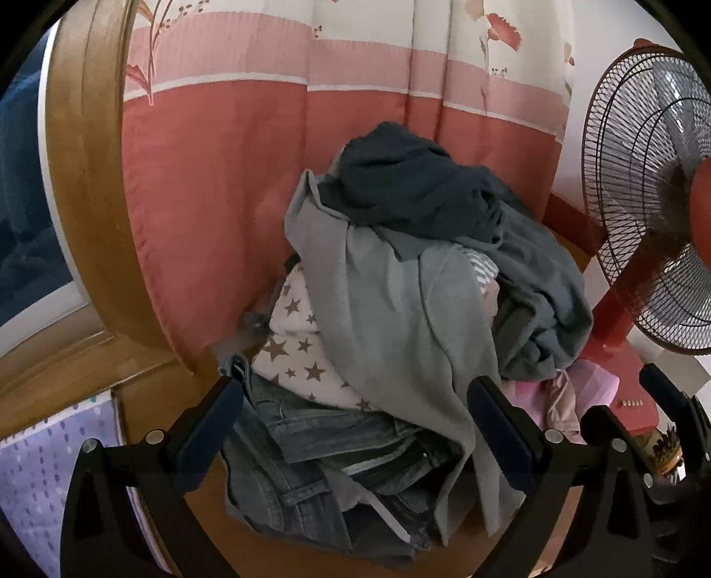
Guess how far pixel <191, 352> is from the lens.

Pixel <191, 352> sits about 0.309 meters away.

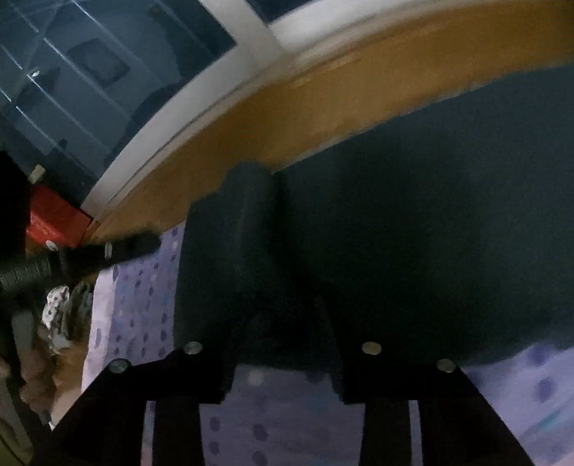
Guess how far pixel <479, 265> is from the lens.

Pixel <479, 265> sits about 0.093 meters away.

